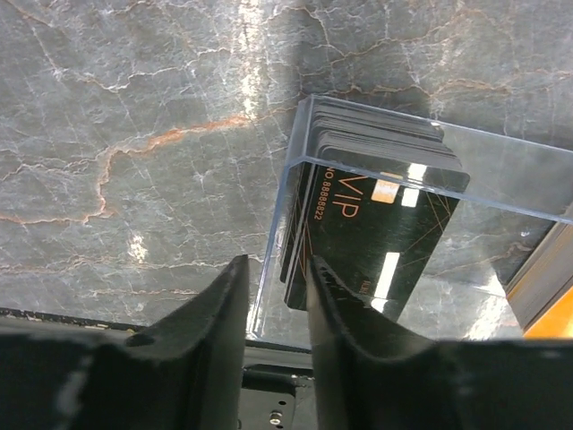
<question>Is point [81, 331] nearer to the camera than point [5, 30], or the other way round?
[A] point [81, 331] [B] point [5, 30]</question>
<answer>B</answer>
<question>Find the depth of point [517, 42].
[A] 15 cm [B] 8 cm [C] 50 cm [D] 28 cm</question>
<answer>A</answer>
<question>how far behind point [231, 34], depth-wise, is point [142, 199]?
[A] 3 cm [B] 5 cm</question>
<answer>B</answer>
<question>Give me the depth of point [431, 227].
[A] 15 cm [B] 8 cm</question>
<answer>A</answer>
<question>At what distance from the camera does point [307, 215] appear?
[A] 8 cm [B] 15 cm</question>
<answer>B</answer>
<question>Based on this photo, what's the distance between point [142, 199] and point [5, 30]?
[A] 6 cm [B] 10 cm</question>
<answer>B</answer>
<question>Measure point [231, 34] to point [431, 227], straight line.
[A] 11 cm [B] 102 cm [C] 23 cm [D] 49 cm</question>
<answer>A</answer>
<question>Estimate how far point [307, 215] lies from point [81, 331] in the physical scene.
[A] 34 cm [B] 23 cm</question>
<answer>B</answer>
